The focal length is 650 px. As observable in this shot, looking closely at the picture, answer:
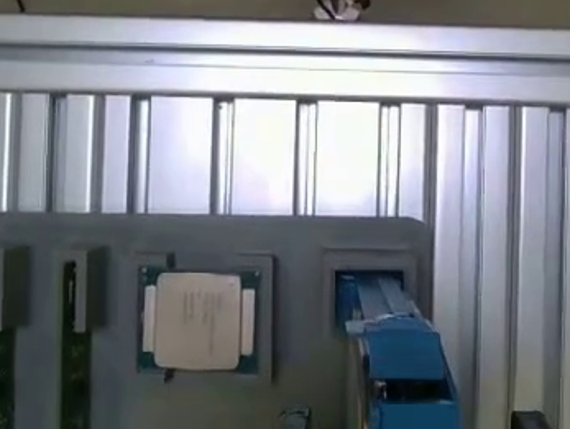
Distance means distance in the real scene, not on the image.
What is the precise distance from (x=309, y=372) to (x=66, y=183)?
144 mm

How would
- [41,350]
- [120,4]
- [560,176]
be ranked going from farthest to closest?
[120,4]
[41,350]
[560,176]

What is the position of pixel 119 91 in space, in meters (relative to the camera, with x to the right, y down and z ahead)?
(-0.078, -0.059, 0.313)

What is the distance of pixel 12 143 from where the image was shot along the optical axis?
32.0cm

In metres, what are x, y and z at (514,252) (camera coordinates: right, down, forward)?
(0.109, 0.018, 0.297)

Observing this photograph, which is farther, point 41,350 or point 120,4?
point 120,4

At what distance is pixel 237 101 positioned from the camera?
30.8cm

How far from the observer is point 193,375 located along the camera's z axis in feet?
1.013

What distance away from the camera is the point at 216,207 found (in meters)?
0.311

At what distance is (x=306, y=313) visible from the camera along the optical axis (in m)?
0.301

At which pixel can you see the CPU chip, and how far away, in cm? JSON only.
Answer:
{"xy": [199, 318], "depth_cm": 29.3}

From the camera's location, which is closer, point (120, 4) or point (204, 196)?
point (204, 196)

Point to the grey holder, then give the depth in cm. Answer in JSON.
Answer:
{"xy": [115, 249], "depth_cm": 31.0}

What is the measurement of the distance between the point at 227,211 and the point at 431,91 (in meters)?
0.112

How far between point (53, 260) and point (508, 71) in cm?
23.1

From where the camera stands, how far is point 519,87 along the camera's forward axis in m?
0.294

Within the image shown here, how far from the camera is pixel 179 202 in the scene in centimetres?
31.1

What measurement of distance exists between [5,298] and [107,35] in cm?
12.8

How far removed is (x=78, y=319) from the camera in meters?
0.291
